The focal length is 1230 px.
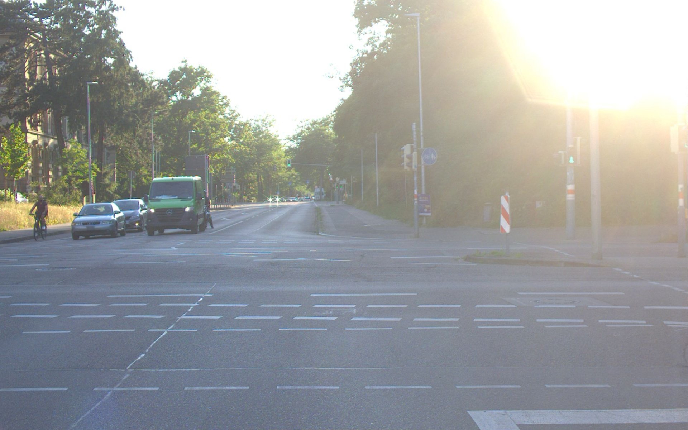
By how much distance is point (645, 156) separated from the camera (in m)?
49.6

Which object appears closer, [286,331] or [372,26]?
[286,331]

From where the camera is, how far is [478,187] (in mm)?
48161

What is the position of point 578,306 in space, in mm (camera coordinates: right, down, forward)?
(3087, 1234, 15983)

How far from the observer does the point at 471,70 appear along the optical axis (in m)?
45.5

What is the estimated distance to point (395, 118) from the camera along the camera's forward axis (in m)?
57.2

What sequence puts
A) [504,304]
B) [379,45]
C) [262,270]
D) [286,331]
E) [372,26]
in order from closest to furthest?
[286,331] < [504,304] < [262,270] < [372,26] < [379,45]

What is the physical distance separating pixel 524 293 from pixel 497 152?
97.4ft

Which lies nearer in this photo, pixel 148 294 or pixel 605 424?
pixel 605 424

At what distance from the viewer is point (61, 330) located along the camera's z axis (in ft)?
45.0

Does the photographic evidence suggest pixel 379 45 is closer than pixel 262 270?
No

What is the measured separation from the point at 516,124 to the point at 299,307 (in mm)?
30159

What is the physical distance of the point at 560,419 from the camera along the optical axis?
8278 mm

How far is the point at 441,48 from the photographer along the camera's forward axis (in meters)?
54.2

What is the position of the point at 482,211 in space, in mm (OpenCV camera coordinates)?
(5422, 32, 47378)

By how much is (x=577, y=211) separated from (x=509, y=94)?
5.61 metres

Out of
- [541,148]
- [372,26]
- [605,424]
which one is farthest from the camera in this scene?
[372,26]

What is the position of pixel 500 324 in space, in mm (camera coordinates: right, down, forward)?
(1810, 1291, 14043)

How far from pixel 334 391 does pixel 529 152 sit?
3789 centimetres

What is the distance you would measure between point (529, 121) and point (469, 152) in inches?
156

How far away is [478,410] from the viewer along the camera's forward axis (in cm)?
863

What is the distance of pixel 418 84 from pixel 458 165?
324 inches

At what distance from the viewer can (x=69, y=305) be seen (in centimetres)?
1693
